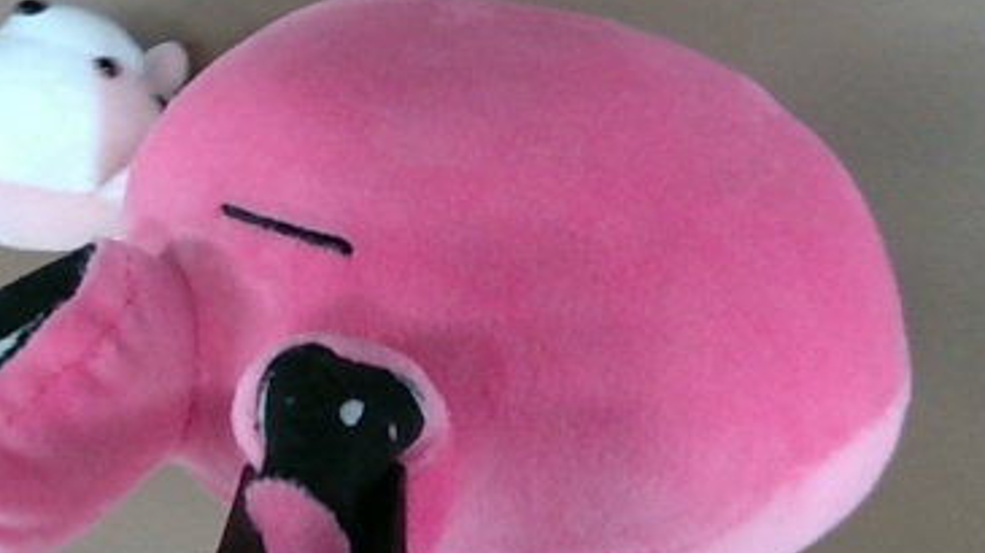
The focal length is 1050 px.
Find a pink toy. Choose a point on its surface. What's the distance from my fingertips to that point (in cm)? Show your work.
Where the fingertips would meet: pixel (323, 519), depth ≈ 16.4 cm
Pink toy: pixel (543, 214), depth ≈ 19.1 cm
Forward = object depth - fingertip depth = 19.1 - 16.4 = 2.7 cm
Right of the fingertips ≈ 3.8 cm
Down from the fingertips ≈ -4.6 cm
Straight-line distance = √(forward² + right² + down²) = √(2.7² + 3.8² + (-4.6)²) = 6.5 cm
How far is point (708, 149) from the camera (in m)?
0.203
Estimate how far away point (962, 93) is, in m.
0.433
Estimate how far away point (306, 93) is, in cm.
20.9
